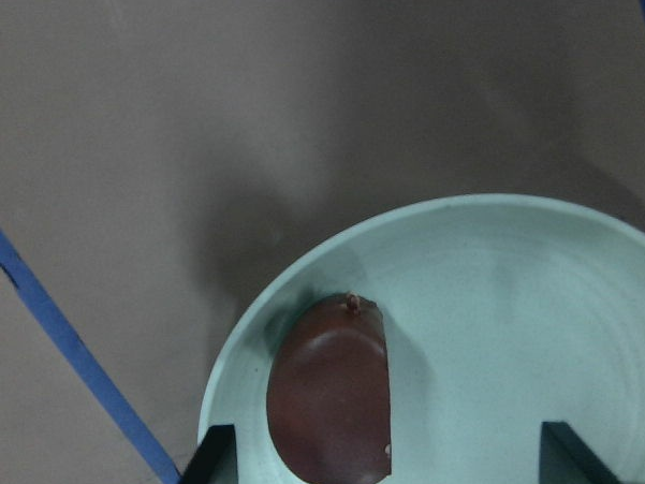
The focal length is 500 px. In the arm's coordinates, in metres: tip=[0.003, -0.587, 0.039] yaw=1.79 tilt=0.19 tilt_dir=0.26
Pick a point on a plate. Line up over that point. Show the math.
Plate: at (532, 309)
Going straight down, the gripper lands at: (384, 433)
Offset right in the picture ≈ 0.059 m
Offset up in the picture ≈ 0.027 m
Picture right, in the arm's axes = (cos(yaw), sin(yaw)) = (cos(1.79), sin(1.79)) = (-0.217, 0.976)
Picture up, in the arm's axes = (-sin(yaw), cos(yaw)) = (-0.976, -0.217)
Move = offset right × picture right + offset up × picture up = 0.059 × (-0.217, 0.976) + 0.027 × (-0.976, -0.217) = (-0.039, 0.052) m
New position = tip + move = (0.003, -0.587) + (-0.039, 0.052) = (-0.036, -0.535) m
Distance to move = √((-0.039)² + 0.052²) = 0.065 m
Lined up to begin with (within 0.02 m)? 0.065 ≥ 0.02, so no
